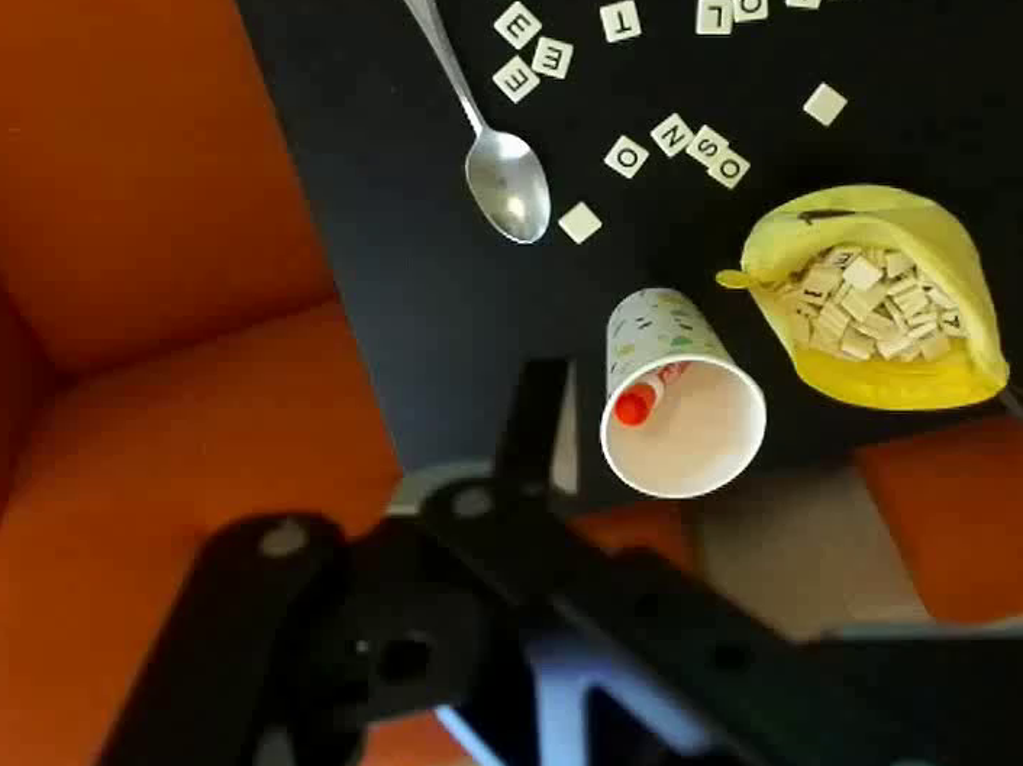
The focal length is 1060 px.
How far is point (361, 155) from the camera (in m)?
0.587
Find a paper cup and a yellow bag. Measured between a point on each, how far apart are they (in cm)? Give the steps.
Paper cup: pixel (658, 316), depth ≈ 61.0 cm
Yellow bag: pixel (899, 387), depth ≈ 66.4 cm
Offset across the image ≈ 15.7 cm
Depth offset = 66.4 - 61.0 = 5.4 cm
Distance = sqrt(offset across the image^2 + depth offset^2) = sqrt(15.7^2 + 5.4^2) = 16.6 cm
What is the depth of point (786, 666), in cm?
8.3
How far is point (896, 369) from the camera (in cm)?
66.8
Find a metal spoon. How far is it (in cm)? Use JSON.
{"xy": [509, 181], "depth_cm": 59.5}
